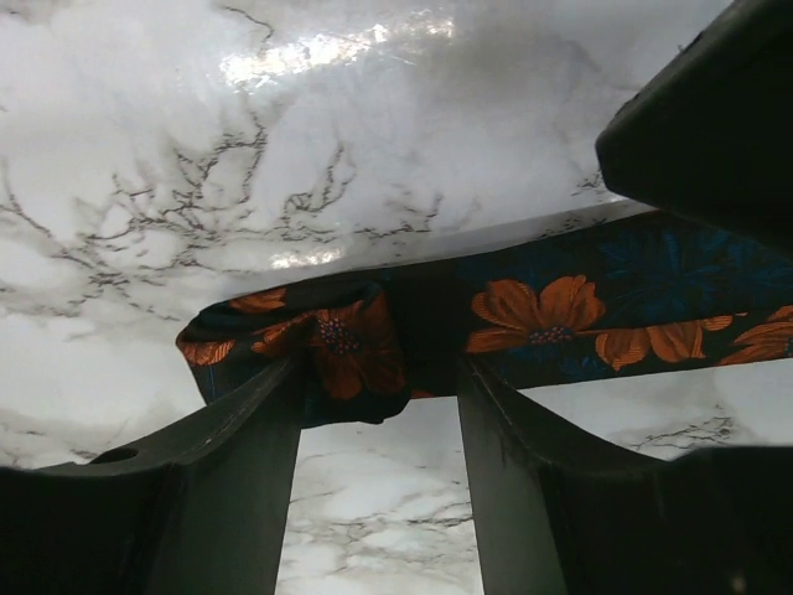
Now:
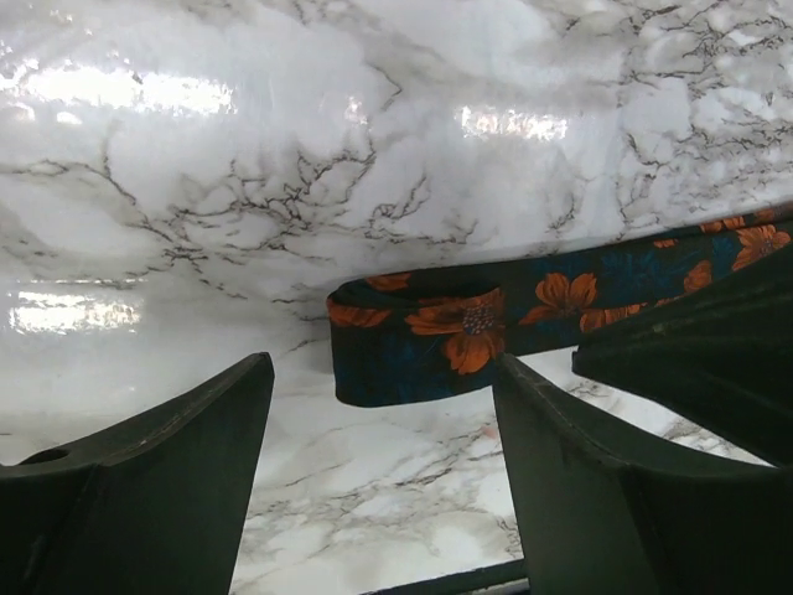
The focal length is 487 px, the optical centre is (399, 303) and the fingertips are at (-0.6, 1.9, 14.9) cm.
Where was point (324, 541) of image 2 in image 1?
[338, 562]
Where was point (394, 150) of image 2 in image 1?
[288, 119]
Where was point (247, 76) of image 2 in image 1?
[92, 72]
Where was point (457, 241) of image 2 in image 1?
[415, 228]
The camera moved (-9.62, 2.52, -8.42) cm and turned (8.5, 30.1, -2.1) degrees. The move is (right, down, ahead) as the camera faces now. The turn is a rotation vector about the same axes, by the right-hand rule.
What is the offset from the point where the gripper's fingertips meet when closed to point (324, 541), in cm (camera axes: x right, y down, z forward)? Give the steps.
Match in image 1: (338, 562)
Lens distortion: small
With the camera's turn undone = (338, 562) rotated by (-8.5, -30.1, 2.1) degrees = (-17, 746)
Disparity in x = -17 - 324 = -341 px
Pixels from centre = -17 - 399 = -416 px
Depth = (focal length * move right - pixels from centre * move ahead) / disparity = (487 * (-9.62) - (-416) * (-8.42)) / (-341) = (-4684.94 - 3502.72) / (-341) = -8187.66 / (-341) = 24.0 cm
Right of the camera = (x - centre x) * depth / focal length = (324 - 399) * 24.0 / 487 = -3.7 cm
Down from the camera = (y - centre y) * depth / focal length = (541 - 303) * 24.0 / 487 = 11.7 cm
Offset = (right, down, depth) - fingertips = (-3.7, 11.7, 24.0) - (-0.6, 1.9, 14.9) = (-3.1, 9.8, 9.1) cm
Between the fingers? no
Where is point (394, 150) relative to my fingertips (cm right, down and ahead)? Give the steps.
Match in image 1: (288, 119)
Lens distortion: small
With the camera's turn undone = (288, 119) rotated by (-8.5, -30.1, 2.1) degrees = (-28, 145)
Disparity in x = -28 - 394 = -422 px
Pixels from centre = -28 - 399 = -427 px
Depth = (focal length * move right - pixels from centre * move ahead) / disparity = (487 * (-9.62) - (-427) * (-8.42)) / (-422) = (-4684.94 - 3595.34) / (-422) = -8280.28 / (-422) = 19.6 cm
Right of the camera = (x - centre x) * depth / focal length = (394 - 399) * 19.6 / 487 = -0.2 cm
Down from the camera = (y - centre y) * depth / focal length = (150 - 303) * 19.6 / 487 = -6.2 cm
Offset = (right, down, depth) - fingertips = (-0.2, -6.2, 19.6) - (-0.6, 1.9, 14.9) = (0.4, -8.1, 4.7) cm
Between the fingers? no
